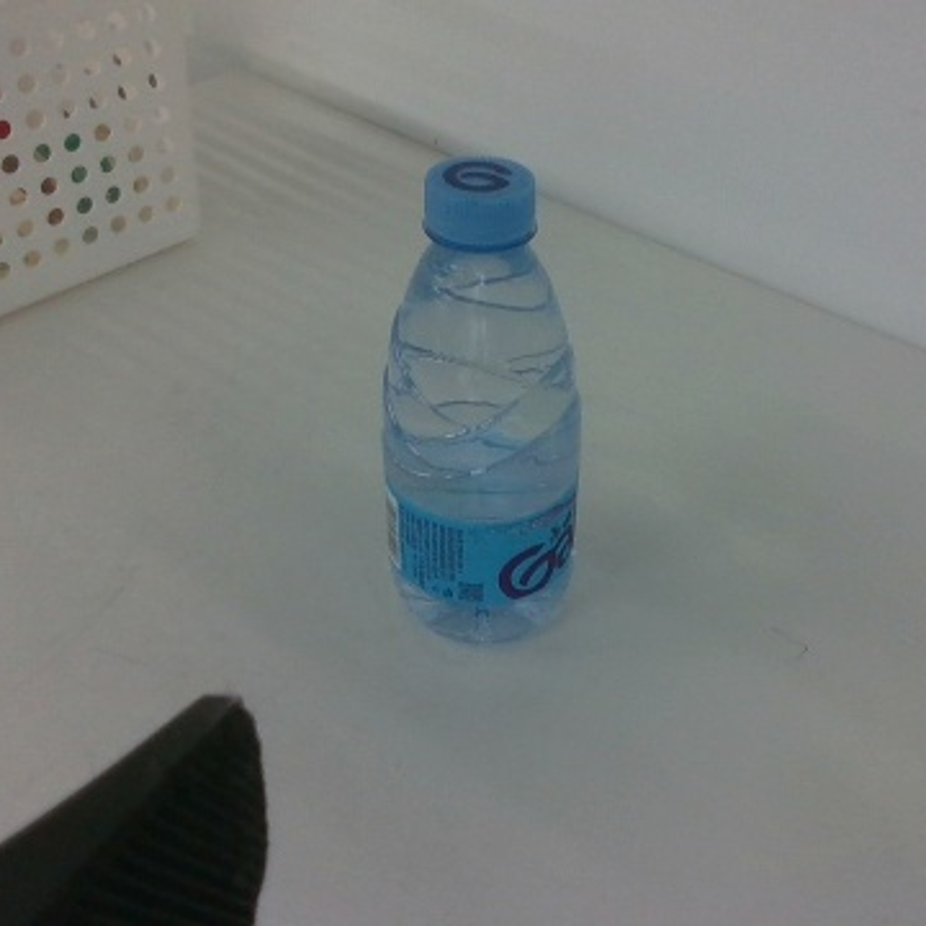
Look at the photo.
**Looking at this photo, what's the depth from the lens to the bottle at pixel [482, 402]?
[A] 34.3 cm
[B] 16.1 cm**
A

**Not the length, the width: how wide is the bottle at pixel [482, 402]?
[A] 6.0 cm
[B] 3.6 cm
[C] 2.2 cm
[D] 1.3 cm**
A

